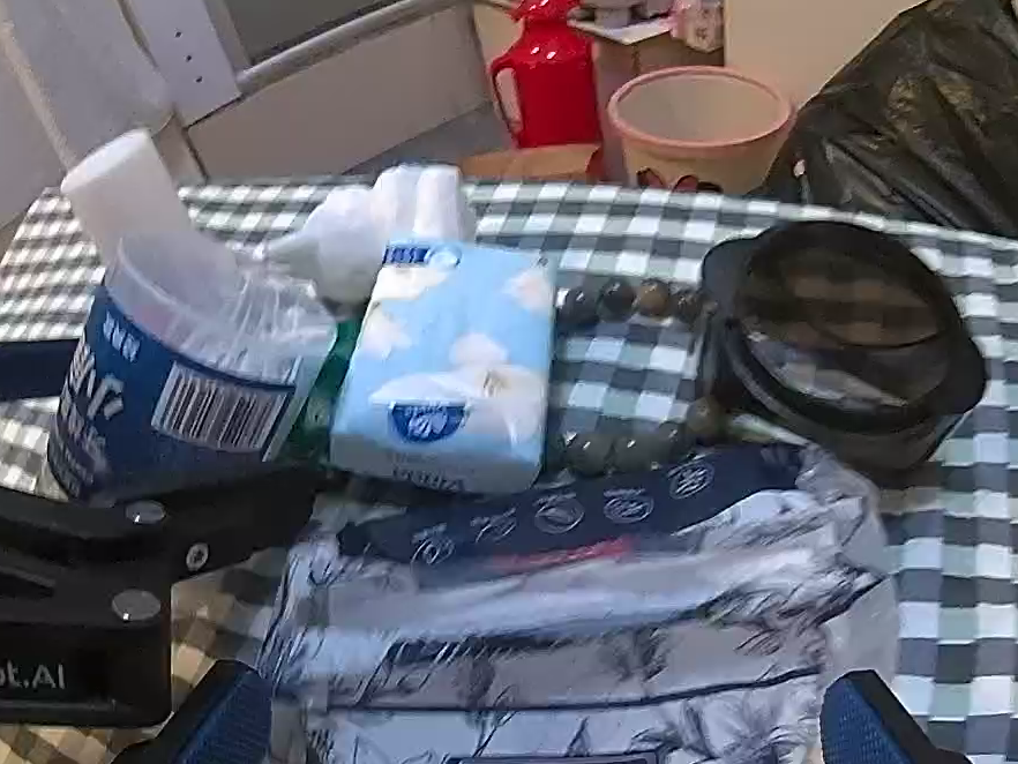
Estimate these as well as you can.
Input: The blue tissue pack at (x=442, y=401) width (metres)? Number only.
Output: 0.050
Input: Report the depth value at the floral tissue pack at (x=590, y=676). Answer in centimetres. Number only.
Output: 12.1
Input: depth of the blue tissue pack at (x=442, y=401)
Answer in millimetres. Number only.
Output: 167
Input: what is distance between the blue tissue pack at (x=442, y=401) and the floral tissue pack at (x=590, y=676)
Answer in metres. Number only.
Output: 0.077
